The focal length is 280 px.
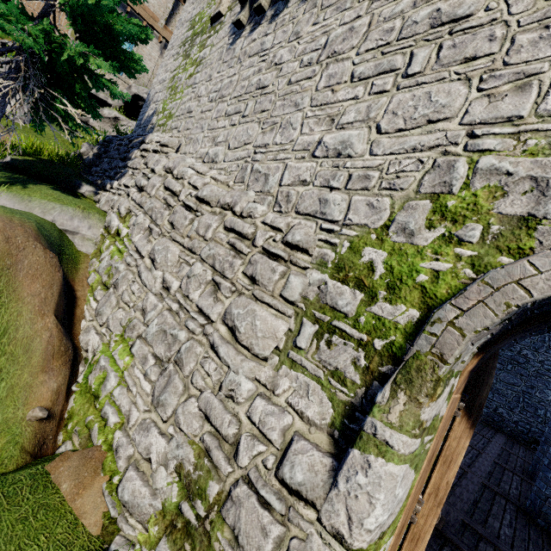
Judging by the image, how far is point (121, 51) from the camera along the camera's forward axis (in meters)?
7.21

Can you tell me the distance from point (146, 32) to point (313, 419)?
10.5m

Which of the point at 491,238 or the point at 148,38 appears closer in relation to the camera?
the point at 491,238

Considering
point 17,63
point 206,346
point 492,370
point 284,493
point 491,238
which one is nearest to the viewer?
point 491,238

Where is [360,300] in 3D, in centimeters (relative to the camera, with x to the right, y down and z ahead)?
(90, 26, 294)

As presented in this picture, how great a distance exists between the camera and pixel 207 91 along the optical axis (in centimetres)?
766

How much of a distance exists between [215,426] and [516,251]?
3398 millimetres

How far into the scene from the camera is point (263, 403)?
3.10 m

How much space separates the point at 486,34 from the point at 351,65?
1.71 m

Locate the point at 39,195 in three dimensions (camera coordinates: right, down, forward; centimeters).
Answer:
(-627, -214, 731)

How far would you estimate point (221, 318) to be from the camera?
388 centimetres

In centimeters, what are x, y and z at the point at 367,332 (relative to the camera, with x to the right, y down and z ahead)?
(93, 58, 279)

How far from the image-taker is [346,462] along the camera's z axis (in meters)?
2.35

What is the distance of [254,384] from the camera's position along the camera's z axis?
3299 mm

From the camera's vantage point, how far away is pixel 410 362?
235cm

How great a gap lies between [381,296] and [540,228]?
4.28ft

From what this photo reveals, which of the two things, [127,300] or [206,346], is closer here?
[206,346]

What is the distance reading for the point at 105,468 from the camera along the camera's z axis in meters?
3.77

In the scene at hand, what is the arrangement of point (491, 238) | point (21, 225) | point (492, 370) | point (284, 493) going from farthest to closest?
point (21, 225)
point (492, 370)
point (284, 493)
point (491, 238)

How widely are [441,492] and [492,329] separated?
201cm

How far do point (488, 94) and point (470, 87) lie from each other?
0.73 ft

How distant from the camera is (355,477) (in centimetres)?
228

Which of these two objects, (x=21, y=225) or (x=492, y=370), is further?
(x=21, y=225)
